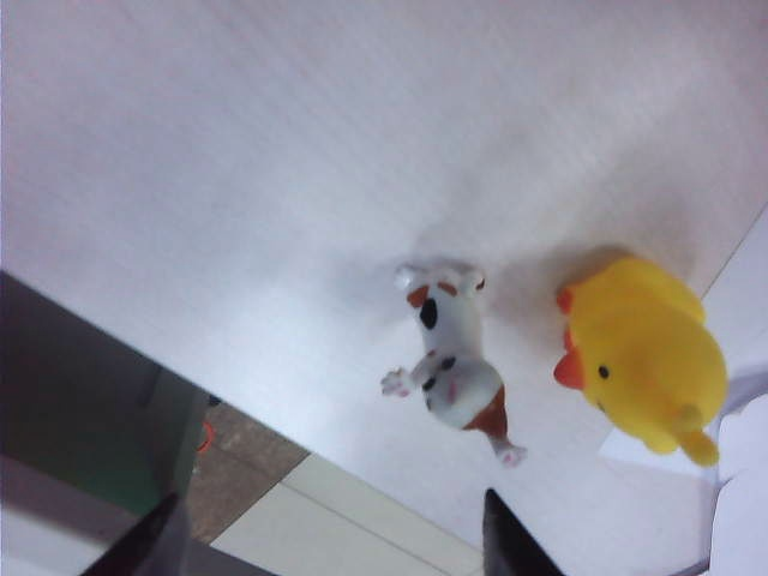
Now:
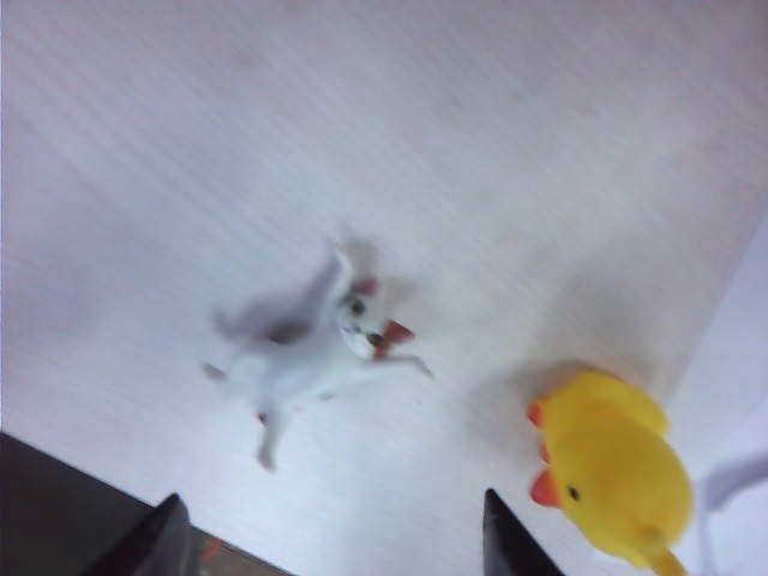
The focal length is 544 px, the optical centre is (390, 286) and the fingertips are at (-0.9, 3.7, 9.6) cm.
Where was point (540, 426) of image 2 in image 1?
[568, 311]
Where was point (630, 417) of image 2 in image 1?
[666, 303]
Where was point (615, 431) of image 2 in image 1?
[652, 313]
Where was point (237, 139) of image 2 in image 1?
out of view
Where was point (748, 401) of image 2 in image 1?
out of view
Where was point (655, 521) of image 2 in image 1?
[687, 401]
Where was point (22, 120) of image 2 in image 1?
out of view
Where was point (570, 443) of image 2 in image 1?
[601, 326]
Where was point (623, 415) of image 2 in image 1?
[659, 302]
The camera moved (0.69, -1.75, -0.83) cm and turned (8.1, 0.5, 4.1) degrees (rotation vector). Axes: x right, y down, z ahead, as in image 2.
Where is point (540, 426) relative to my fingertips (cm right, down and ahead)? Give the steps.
In image 1: (568, 311)
Lens distortion: small
Without the rotation = (568, 311) rotated by (-8.1, -0.5, -4.1) degrees = (570, 376)
Parallax in y = 376 - 426 = -50 px
Pixels from centre = 376 - 286 = 90 px
Depth = (focal length × move down - pixels from centre × move ahead) / parallax = (544 × (-1.75) - 90 × (-0.83)) / (-50) = (-952 - (-74.7)) / (-50) = -877.3 / (-50) = 17.5 cm
Right of the camera = (x - centre x) × depth / focal length = (540 - 390) × 17.5 / 544 = 4.8 cm
Down from the camera = (y - centre y) × depth / focal length = (426 - 286) × 17.5 / 544 = 4.5 cm
From the fingertips = (right, down, depth) - fingertips = (4.8, 4.5, 17.5) - (-0.9, 3.7, 9.6) = (5.7, 0.8, 7.9) cm
Between the fingers? no
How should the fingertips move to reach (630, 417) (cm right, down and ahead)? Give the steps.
In image 1: (666, 303)
Lens distortion: small
Without the rotation = (666, 303) rotated by (-8.1, -0.5, -4.1) degrees = (667, 361)
Parallax in y = 361 - 417 = -56 px
Pixels from centre = 361 - 286 = 75 px
Depth = (focal length × move down - pixels from centre × move ahead) / parallax = (544 × (-1.75) - 75 × (-0.83)) / (-56) = (-952 - (-62.25)) / (-56) = -889.75 / (-56) = 15.9 cm
Right of the camera = (x - centre x) × depth / focal length = (630 - 390) × 15.9 / 544 = 7.0 cm
Down from the camera = (y - centre y) × depth / focal length = (417 - 286) × 15.9 / 544 = 3.8 cm
From the fingertips = (right, down, depth) - fingertips = (7.0, 3.8, 15.9) - (-0.9, 3.7, 9.6) = (7.9, 0.1, 6.3) cm
Between the fingers? no
